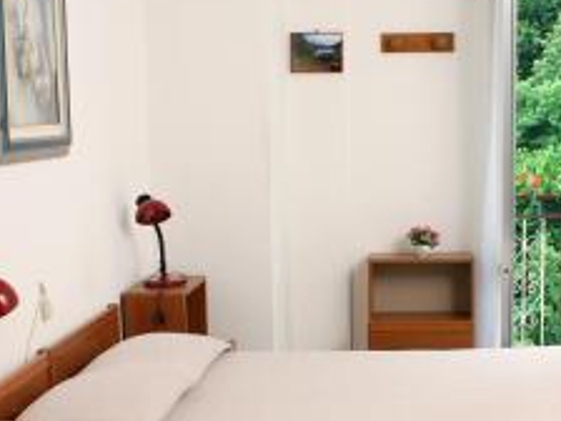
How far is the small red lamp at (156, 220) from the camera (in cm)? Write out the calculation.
Endpoints: (147, 193), (164, 287)
True size ~ 37.3 cm
Apparent size = sqrt((164 - 147)**2 + (287 - 193)**2) = 96 px
Focal length ~ 1190 px
Distance = focal length * true size / apparent size = 1190 * 37.3 / 96 = 462.4 cm
